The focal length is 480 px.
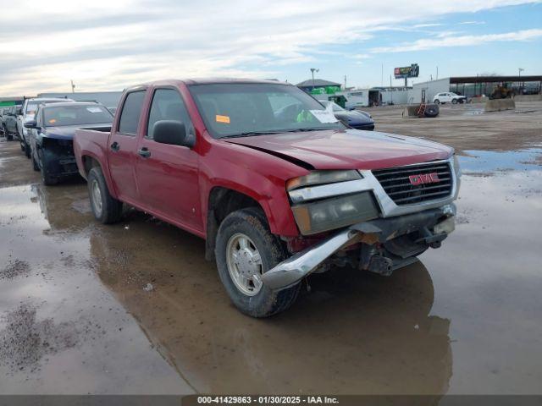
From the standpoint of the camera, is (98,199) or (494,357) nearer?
(494,357)

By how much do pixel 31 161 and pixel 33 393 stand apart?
1256cm

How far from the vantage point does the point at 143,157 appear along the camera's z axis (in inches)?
196

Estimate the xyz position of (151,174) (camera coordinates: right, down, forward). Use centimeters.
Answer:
(-123, -29, 491)

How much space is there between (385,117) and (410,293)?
97.5 ft

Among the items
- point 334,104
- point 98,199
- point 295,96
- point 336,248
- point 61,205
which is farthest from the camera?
point 334,104

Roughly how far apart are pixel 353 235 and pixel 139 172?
2866mm

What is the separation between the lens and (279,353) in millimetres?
3273

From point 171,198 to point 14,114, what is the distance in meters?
19.4

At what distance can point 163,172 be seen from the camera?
466 cm

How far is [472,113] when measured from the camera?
103 ft

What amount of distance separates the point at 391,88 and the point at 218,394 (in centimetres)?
8030

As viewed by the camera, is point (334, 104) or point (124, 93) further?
point (334, 104)

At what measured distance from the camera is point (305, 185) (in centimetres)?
314

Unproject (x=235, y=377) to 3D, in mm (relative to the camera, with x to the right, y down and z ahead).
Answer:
(-226, 1099, 3010)

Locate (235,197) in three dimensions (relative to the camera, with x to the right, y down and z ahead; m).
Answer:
(-0.30, -0.05, 3.95)

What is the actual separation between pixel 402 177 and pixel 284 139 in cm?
109

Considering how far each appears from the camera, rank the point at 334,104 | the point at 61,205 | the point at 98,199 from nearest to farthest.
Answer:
the point at 98,199 < the point at 61,205 < the point at 334,104

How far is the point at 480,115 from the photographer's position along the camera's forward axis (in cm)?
2905

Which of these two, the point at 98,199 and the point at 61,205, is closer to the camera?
the point at 98,199

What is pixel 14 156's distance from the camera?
16.2m

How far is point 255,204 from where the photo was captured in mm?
3746

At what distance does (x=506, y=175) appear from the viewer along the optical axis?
884 centimetres
